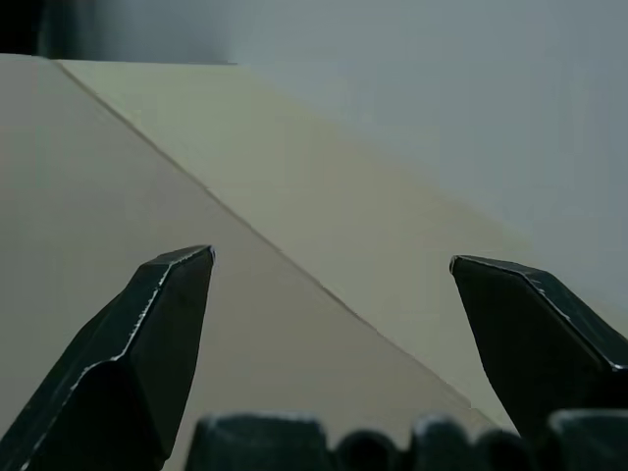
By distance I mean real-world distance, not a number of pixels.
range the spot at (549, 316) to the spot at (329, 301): 28.5 centimeters
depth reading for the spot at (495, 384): 8.3 centimeters
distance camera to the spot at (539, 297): 6.9 centimeters
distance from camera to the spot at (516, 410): 7.5 centimeters
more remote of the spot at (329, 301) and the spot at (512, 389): the spot at (329, 301)
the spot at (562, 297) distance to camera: 6.8 centimeters
